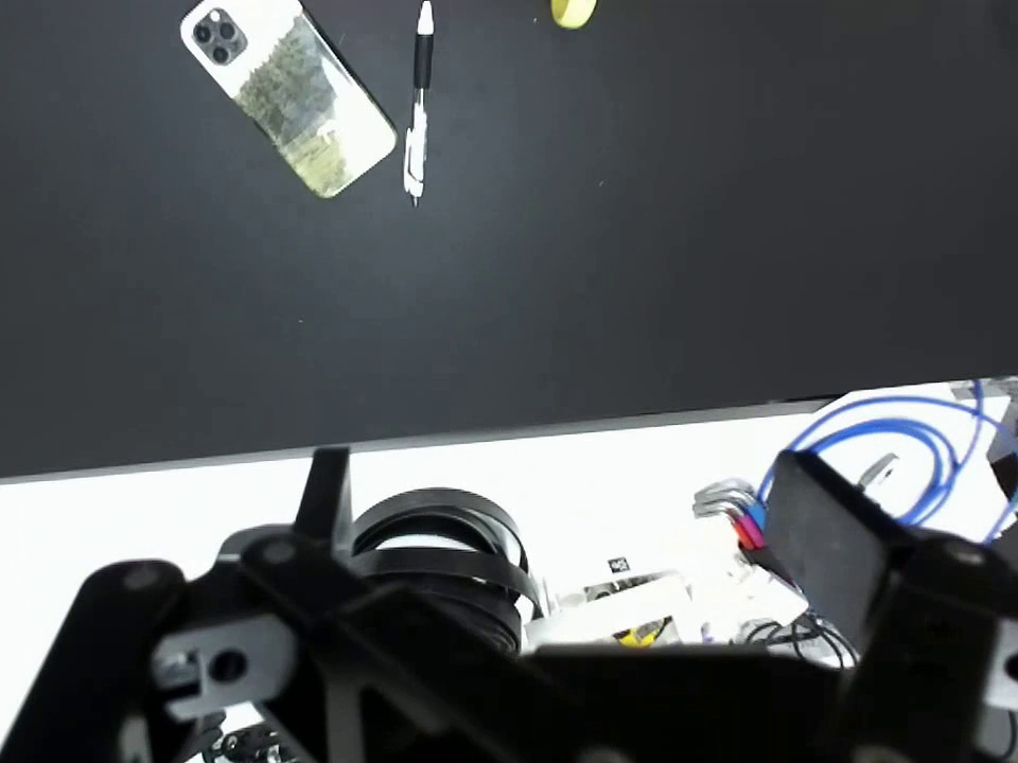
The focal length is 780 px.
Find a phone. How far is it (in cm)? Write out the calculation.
Pixel: (262, 51)
Edge pixels: (250, 116), (330, 47)
Apparent span = √((330 − 250)² + (116 − 47)²) = 106 px
Real span ≈ 7.1 cm
Distance = focal length × real span ÷ apparent span = 780 × 7.1 ÷ 106 = 52.2 cm
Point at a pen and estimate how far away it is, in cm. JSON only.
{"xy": [413, 167], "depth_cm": 56.8}
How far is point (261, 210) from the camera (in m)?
0.577
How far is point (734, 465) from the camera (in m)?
0.777
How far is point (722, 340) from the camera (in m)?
0.680
